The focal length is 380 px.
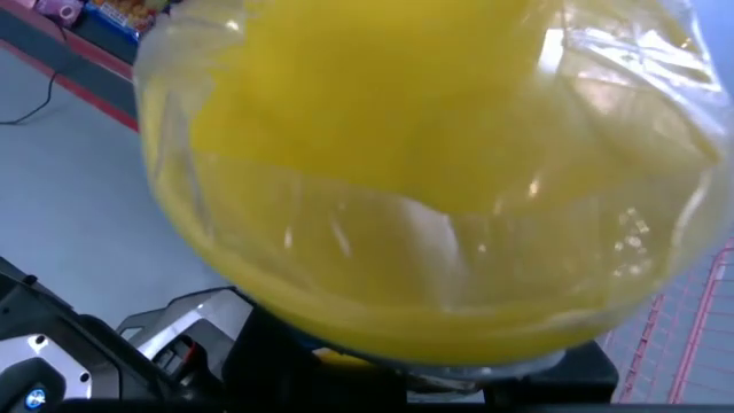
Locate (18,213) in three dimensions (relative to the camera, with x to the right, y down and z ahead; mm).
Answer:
(-1187, 17, 1294)

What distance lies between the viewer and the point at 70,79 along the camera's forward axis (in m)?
1.246

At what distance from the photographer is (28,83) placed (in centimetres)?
136.0

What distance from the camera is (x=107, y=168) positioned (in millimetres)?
1306

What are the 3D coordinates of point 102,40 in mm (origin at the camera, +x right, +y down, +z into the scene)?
(-555, -357, 795)

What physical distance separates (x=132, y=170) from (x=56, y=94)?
0.433 m

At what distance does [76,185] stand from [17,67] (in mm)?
506

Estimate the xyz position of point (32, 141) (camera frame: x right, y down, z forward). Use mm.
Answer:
(-1184, -241, 1342)

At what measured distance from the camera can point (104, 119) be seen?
1319 millimetres

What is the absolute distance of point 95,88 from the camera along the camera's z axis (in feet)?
4.045

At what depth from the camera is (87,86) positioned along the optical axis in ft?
4.056

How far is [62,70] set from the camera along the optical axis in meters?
1.254

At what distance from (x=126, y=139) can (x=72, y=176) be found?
0.240 meters

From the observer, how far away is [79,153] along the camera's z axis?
1326 mm

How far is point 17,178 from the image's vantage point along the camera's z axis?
1.321m
